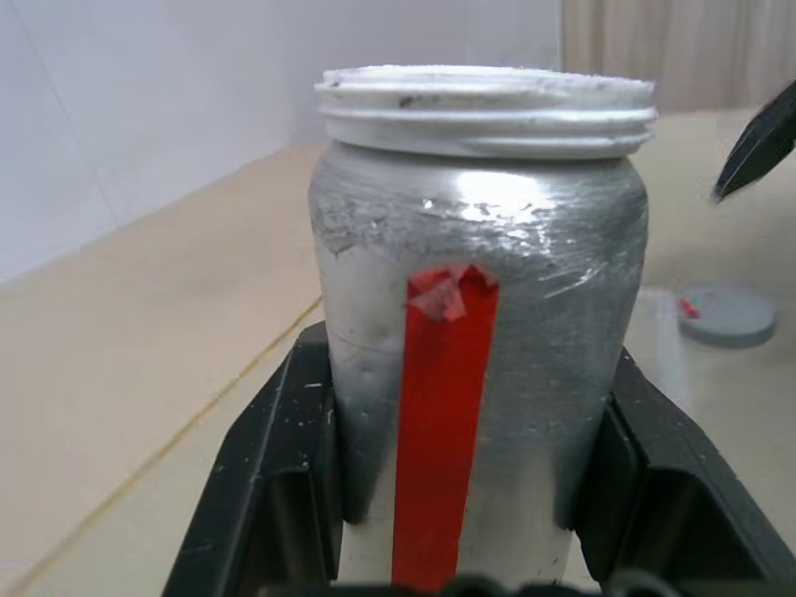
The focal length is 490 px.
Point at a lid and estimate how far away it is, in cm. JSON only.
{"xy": [445, 111], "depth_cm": 5.3}
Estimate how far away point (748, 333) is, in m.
0.229
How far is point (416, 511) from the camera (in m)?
0.065
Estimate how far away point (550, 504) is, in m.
0.067
